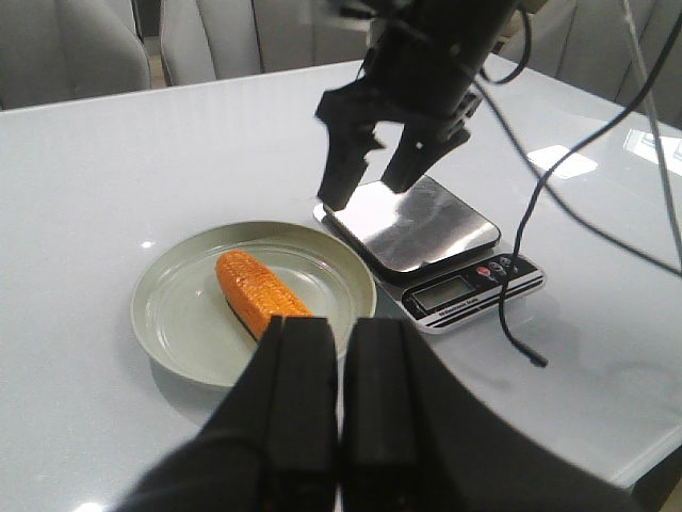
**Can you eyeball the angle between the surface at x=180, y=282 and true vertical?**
~71°

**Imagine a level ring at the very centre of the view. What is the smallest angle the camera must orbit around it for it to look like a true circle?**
~52°

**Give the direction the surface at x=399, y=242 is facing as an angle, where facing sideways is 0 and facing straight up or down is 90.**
~89°

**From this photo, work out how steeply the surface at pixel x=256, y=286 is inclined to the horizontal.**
~8°

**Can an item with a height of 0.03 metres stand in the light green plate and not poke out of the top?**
no

